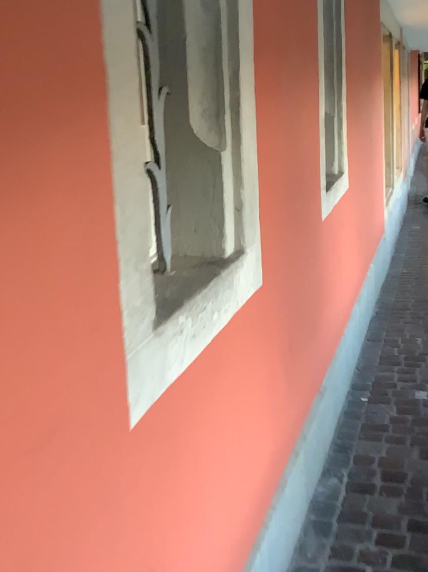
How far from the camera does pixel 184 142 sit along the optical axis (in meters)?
1.65

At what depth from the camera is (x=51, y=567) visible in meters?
0.88

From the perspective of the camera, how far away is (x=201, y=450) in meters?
1.48

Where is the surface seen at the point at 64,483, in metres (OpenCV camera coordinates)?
(-0.19, 0.25, 0.90)

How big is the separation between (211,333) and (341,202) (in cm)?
203

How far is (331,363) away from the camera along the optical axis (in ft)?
10.1

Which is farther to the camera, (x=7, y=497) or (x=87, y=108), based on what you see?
(x=87, y=108)

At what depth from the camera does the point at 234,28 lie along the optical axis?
1603 mm

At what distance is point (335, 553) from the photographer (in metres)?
2.16

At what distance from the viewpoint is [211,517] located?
5.02 feet

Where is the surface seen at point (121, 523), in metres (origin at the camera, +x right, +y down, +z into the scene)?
(-0.14, 0.36, 1.08)

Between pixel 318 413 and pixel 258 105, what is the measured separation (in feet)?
4.49

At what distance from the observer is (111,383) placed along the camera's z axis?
104 centimetres

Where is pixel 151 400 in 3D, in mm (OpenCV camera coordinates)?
(-105, 192, 1202)

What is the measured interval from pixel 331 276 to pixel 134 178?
6.94 ft

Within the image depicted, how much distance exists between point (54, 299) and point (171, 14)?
96 cm

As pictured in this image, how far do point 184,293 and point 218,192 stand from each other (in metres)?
0.33

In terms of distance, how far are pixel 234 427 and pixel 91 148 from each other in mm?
946

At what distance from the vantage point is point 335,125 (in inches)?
132
